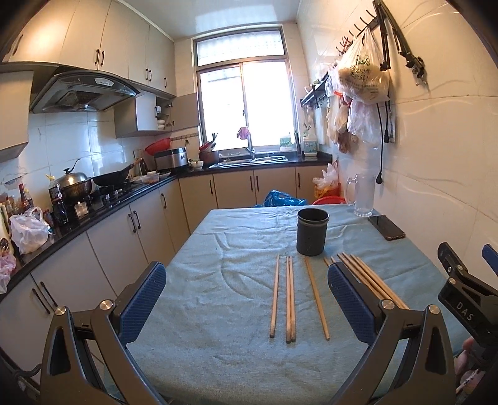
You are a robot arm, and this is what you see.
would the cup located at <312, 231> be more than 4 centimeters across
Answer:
Yes.
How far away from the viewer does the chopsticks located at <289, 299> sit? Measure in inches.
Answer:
12.9 inches.
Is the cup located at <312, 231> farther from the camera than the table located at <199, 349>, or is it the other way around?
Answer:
The cup.
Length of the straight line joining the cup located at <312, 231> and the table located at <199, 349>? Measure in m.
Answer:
0.344 meters.
